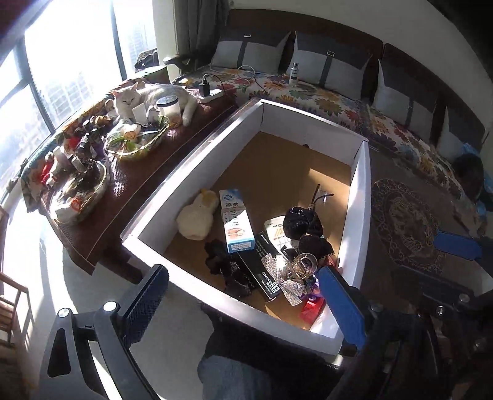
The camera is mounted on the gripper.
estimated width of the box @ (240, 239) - 0.041 metres
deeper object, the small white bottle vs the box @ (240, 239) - the small white bottle
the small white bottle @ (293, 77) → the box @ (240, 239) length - 1.134 metres
